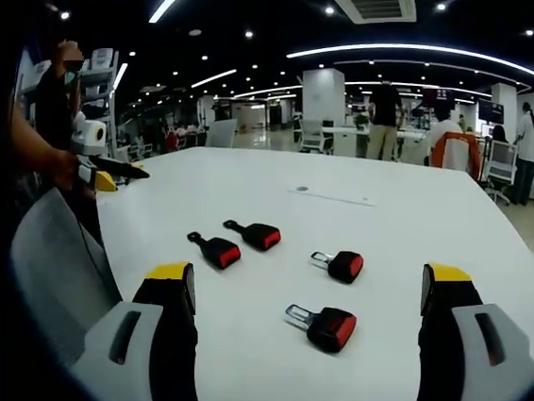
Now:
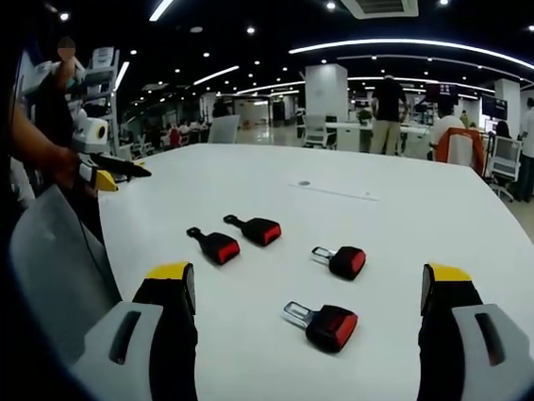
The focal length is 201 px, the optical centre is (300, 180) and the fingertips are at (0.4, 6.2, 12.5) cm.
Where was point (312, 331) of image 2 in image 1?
[313, 332]
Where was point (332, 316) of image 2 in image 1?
[333, 318]
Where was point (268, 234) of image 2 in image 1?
[268, 239]
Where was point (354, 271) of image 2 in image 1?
[352, 275]
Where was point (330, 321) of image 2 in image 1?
[331, 322]
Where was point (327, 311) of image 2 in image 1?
[328, 313]
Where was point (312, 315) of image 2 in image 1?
[313, 317]
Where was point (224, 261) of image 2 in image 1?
[225, 266]
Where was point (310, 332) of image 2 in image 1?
[311, 333]
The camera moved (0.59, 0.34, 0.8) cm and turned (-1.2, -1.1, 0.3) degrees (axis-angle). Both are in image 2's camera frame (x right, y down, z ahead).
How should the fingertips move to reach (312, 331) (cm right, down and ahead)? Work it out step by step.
In image 1: (313, 332)
Lens distortion: too large to triangulate
Depth by eye ≈ 16.9 cm
Right of the camera ≈ 1.3 cm
Down from the camera ≈ 16.2 cm
From the fingertips = (right, down, depth) − fingertips = (1.3, 16.2, 16.9) − (0.4, 6.2, 12.5) = (0.9, 10.0, 4.4) cm
Between the fingers? no
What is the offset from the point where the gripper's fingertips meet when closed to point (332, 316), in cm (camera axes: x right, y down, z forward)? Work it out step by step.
In image 1: (333, 318)
Lens distortion: too large to triangulate
Depth by eye ≈ 18.0 cm
Right of the camera ≈ 3.5 cm
Down from the camera ≈ 14.9 cm
From the fingertips = (right, down, depth) − fingertips = (3.5, 14.9, 18.0) − (0.4, 6.2, 12.5) = (3.1, 8.7, 5.5) cm
Between the fingers? no
